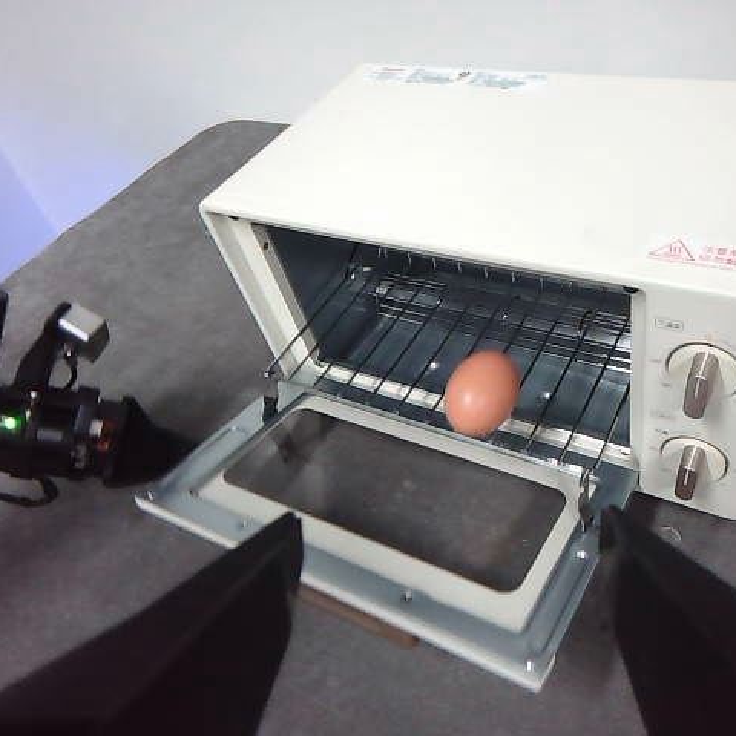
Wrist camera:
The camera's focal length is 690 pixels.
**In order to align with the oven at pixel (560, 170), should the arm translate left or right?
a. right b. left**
a

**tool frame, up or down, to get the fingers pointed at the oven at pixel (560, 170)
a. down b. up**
b

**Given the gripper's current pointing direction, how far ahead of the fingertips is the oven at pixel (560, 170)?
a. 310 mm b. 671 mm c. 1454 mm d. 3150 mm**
a

